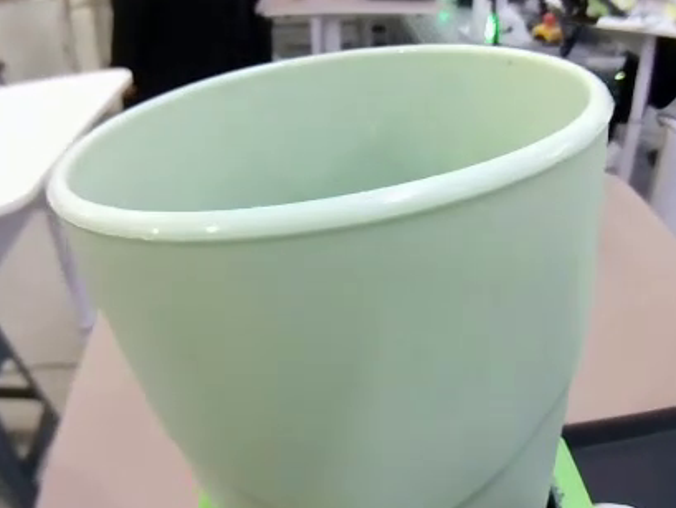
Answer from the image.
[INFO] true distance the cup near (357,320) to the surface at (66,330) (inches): 77.6
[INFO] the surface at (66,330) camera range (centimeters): 180.6
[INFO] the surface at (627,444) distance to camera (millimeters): 375
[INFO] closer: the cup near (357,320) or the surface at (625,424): cup near (357,320)
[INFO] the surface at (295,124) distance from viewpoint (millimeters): 122
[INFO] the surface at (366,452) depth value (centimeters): 6.8
